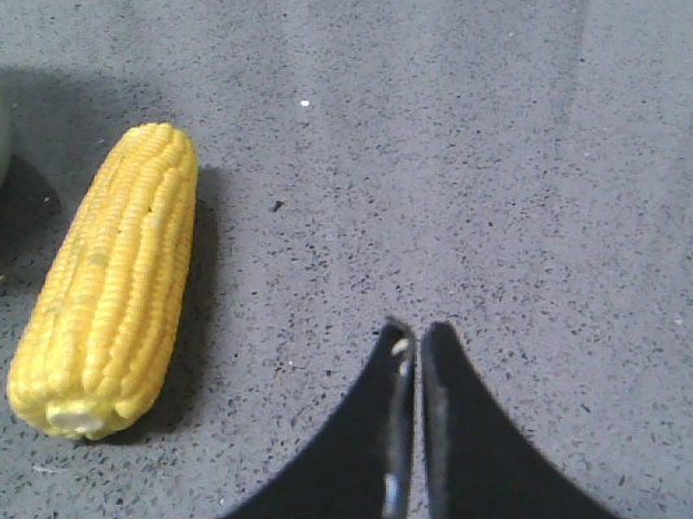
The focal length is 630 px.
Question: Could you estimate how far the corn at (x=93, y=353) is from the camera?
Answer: 21.6 cm.

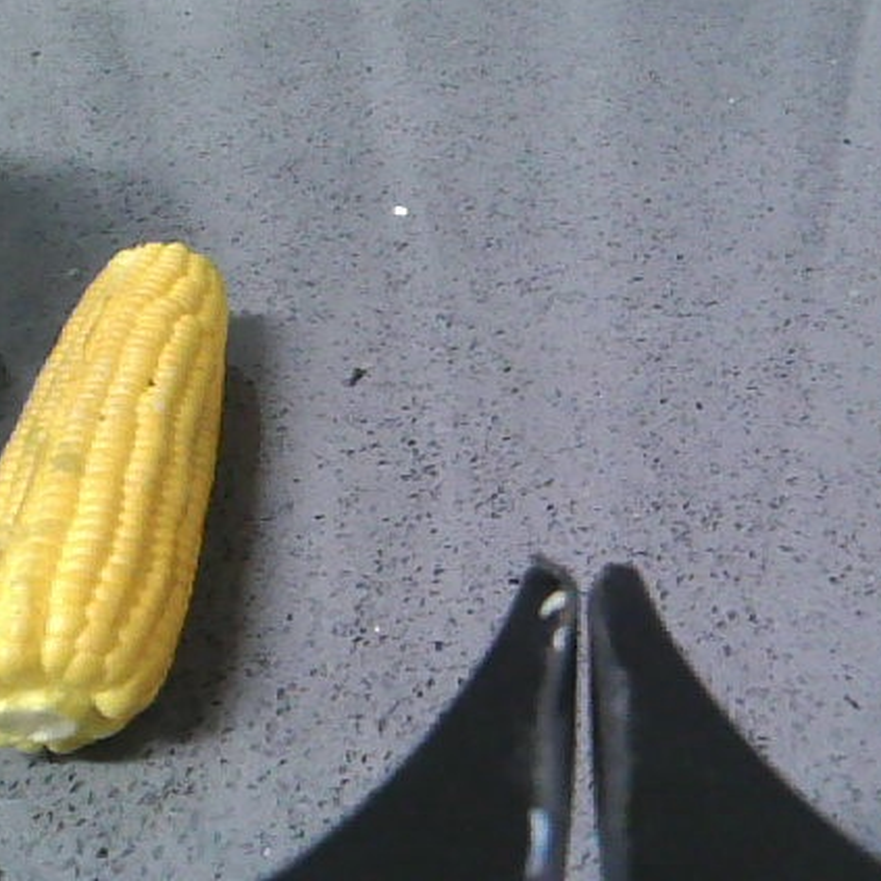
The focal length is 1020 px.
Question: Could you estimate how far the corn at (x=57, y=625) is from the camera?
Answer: 21.5 cm.

